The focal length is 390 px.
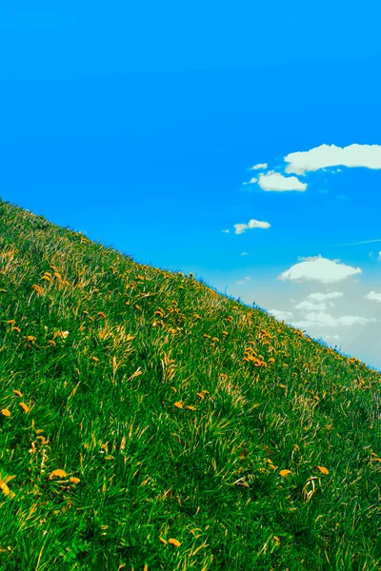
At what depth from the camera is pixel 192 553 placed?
2.90 metres

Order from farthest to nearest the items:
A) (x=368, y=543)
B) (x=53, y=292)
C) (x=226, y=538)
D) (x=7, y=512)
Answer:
1. (x=53, y=292)
2. (x=368, y=543)
3. (x=226, y=538)
4. (x=7, y=512)

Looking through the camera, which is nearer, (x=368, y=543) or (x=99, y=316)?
(x=368, y=543)

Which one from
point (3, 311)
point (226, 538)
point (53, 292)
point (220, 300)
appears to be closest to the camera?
point (226, 538)

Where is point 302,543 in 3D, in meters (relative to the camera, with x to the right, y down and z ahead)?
(1.02, 2.35, 3.56)

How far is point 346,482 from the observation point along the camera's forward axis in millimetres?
4738

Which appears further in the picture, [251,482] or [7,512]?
[251,482]

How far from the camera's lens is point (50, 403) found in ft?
12.8

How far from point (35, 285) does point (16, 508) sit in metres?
3.62

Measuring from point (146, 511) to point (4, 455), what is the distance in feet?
4.08

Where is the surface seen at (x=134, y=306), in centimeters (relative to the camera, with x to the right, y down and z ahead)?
(-107, 41, 748)

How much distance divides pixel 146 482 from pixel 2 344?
235 centimetres

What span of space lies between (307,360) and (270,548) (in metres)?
5.98

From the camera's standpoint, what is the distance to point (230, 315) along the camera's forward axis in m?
8.98

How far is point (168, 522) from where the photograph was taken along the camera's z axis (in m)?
3.21

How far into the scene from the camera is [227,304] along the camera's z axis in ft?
34.6

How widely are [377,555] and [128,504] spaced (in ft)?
8.17

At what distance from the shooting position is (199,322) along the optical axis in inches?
311

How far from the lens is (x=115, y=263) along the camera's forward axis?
9.89m

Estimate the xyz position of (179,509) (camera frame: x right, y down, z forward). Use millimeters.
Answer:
(-96, 1964, 3422)

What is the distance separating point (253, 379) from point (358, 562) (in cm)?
298

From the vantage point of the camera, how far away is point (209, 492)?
3588mm

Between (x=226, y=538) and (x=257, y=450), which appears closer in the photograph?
(x=226, y=538)
